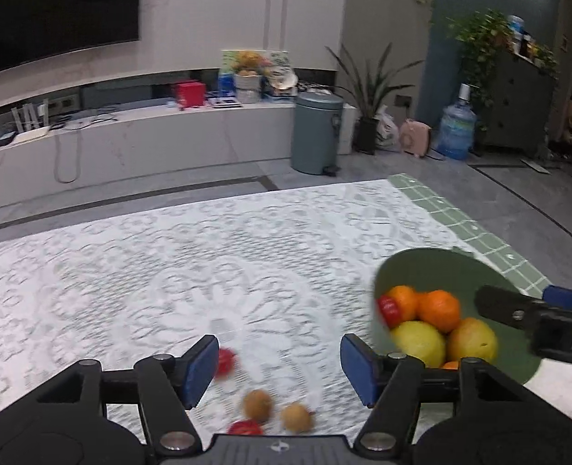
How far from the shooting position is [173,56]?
5.180 feet

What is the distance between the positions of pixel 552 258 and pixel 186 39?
2.181 m

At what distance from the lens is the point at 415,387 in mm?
79

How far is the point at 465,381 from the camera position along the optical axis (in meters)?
0.076

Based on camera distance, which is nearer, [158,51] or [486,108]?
[158,51]

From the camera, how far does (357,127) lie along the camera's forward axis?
2.045 m

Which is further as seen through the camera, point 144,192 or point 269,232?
point 144,192

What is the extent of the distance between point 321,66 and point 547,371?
2.028m

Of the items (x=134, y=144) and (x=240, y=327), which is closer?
(x=240, y=327)

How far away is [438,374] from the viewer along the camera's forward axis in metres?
0.087

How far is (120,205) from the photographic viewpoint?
138.5 cm

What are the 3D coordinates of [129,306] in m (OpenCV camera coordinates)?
(-0.185, 0.085, 0.367)

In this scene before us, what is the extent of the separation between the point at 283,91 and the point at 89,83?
1073 millimetres

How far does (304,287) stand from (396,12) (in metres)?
2.261

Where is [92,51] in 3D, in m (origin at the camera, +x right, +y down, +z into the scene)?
(-0.968, -0.945, 1.361)

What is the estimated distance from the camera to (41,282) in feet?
1.244

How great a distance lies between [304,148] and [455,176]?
103.9 centimetres

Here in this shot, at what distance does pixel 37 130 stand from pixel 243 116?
1.086m

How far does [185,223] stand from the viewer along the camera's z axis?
0.524m

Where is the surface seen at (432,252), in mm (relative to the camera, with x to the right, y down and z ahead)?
(170, 21, 371)

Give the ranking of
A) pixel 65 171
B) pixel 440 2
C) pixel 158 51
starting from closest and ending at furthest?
pixel 65 171 → pixel 158 51 → pixel 440 2

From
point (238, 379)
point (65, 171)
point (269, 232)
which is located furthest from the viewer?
point (65, 171)

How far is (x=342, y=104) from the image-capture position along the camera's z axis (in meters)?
1.600
